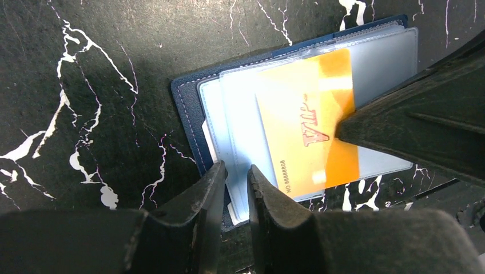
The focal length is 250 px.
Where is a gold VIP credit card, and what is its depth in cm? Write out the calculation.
Location: (305, 95)
Opposite edges: (266, 135), (348, 116)
Apparent span = √((348 - 266)² + (135 - 116)²) = 84 px
Actual span ≈ 5.0 cm
Distance = focal length · actual span / apparent span = 250 · 5.0 / 84 = 14.9 cm
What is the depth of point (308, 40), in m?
0.146
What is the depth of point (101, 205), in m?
0.137
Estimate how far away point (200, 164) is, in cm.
14.8
